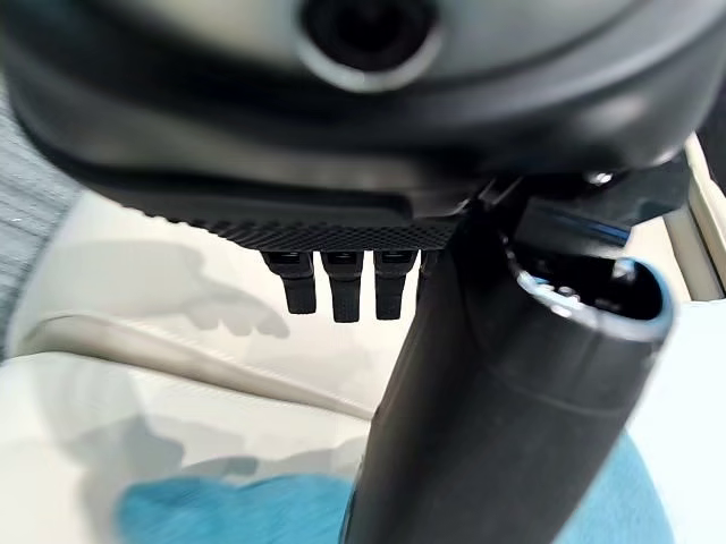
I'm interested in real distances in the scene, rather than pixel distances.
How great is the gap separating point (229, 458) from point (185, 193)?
0.677ft

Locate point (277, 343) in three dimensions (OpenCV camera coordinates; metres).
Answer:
(-0.076, 0.044, 0.257)

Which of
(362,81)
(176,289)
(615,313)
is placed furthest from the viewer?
(176,289)

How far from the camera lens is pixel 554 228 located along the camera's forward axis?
0.063 metres

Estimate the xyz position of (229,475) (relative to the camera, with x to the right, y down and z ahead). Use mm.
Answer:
(-91, 116, 211)

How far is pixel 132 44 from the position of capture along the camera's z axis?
4.2cm

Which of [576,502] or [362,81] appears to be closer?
[362,81]

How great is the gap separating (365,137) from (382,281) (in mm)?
114

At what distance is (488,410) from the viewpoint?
6.3cm

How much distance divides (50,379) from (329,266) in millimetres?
181

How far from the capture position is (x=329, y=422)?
0.272m

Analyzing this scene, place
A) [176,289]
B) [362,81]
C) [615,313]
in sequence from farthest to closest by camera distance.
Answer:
[176,289] → [615,313] → [362,81]

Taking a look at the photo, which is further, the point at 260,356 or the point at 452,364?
the point at 260,356

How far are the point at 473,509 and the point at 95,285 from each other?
25.3 centimetres

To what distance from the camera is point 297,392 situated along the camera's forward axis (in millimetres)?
261

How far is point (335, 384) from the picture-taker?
283 mm

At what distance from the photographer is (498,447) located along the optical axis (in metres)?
0.064

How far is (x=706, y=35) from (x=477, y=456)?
72 mm

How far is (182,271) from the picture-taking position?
227 mm

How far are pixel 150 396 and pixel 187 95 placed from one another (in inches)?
8.14

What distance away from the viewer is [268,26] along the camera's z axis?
0.041 meters

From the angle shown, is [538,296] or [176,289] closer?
[538,296]

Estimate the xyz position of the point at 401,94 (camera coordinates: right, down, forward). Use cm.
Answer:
(0.3, -2.6, 4.6)
